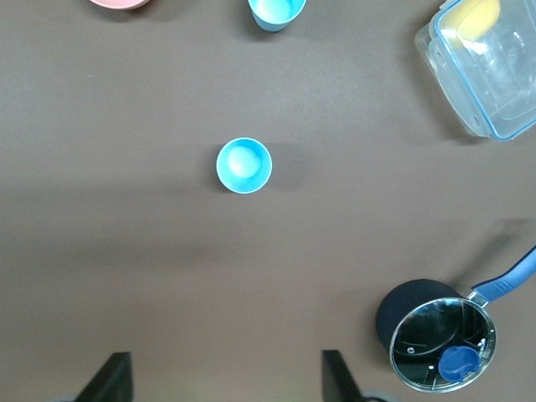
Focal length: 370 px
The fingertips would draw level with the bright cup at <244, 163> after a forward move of 0.42 m.
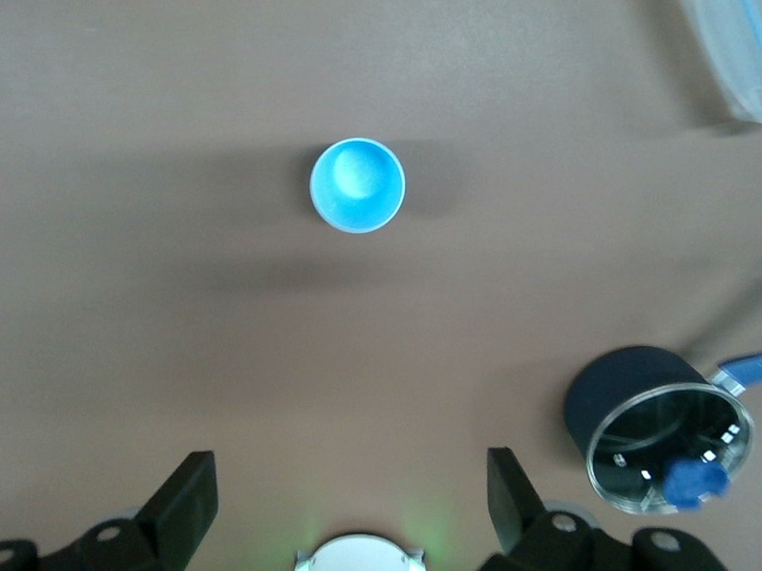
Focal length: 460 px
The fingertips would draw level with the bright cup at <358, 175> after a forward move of 0.29 m.
